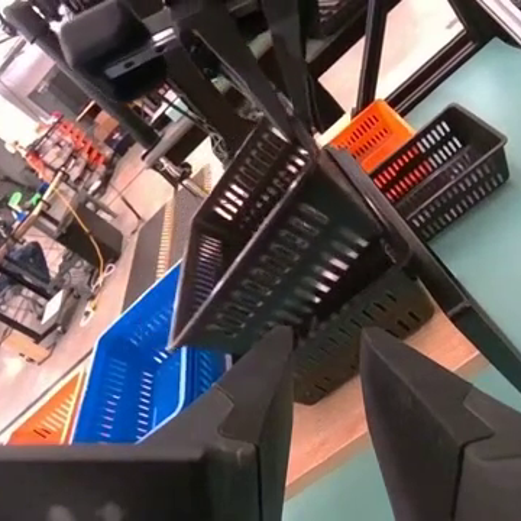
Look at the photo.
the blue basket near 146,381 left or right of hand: Left
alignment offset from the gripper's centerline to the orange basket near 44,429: 0.226 m left and 0.225 m down
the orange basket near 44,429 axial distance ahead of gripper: 0.243 m
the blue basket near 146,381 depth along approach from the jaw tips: 0.231 m
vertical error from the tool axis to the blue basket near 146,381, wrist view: 0.165 m down
